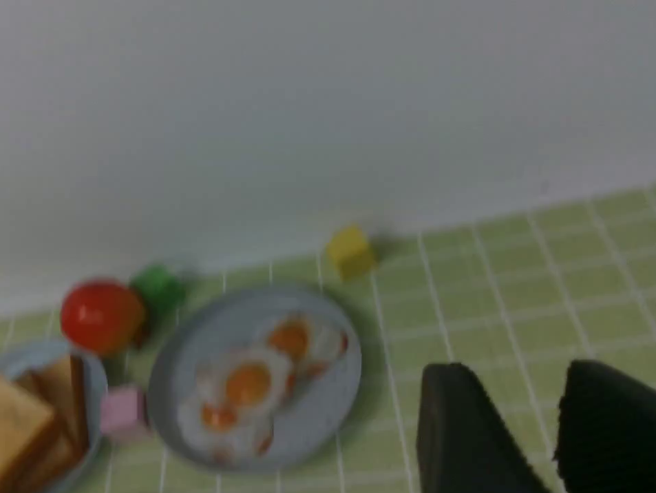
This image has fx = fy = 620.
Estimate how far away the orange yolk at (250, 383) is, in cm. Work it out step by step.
True size ≈ 4.0 cm
Edges: (225, 388), (271, 380)
Size in pixels = √((271 - 225)² + (388 - 380)²) = 47 px
Depth = focal length · true size / size in pixels = 620 · 4.0 / 47 = 52.8 cm
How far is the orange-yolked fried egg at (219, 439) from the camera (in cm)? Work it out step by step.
True size ≈ 3.6 cm
Edges: (213, 460), (228, 415)
Size in pixels = √((228 - 213)² + (460 - 415)²) = 47 px
Depth = focal length · true size / size in pixels = 620 · 3.6 / 47 = 47.5 cm
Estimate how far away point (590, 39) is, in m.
0.450
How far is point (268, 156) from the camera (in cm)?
53.5
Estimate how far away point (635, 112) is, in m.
0.501
